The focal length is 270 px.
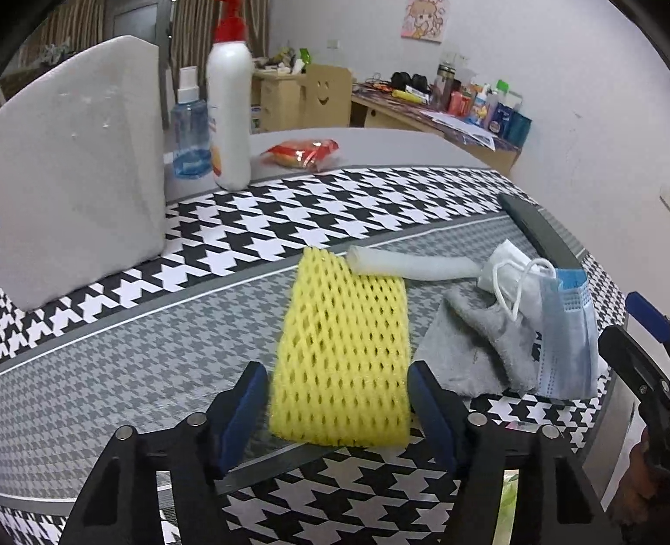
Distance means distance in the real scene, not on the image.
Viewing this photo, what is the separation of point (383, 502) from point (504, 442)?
0.222 feet

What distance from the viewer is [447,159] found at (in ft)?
1.332

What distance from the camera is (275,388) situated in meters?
0.107

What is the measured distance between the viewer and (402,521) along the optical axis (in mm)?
80

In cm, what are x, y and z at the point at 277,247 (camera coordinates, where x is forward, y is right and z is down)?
(19.3, -4.2, -1.9)

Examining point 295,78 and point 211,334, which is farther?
point 295,78

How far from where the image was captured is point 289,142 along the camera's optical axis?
0.949 feet

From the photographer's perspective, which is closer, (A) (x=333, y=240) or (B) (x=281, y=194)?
(A) (x=333, y=240)

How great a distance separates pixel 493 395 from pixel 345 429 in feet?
0.321

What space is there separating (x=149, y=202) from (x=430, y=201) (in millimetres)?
266

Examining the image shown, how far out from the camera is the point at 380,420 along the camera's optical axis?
103 mm

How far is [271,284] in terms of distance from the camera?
16.8 centimetres

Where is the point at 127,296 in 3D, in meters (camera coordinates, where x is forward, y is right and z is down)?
(0.144, -0.142, 0.013)

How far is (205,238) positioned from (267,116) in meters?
1.841

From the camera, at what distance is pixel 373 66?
1.353 m

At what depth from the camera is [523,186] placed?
35.23 inches

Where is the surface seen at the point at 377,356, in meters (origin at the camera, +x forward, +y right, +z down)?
(0.124, 0.021, 0.040)

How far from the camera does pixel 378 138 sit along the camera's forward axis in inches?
16.40

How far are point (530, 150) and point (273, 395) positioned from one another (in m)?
1.225

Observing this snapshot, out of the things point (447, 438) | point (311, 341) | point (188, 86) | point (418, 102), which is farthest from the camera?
point (418, 102)

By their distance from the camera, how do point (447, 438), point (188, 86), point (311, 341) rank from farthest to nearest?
point (188, 86), point (311, 341), point (447, 438)

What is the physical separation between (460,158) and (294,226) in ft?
1.270

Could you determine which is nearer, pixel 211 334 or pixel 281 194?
pixel 211 334
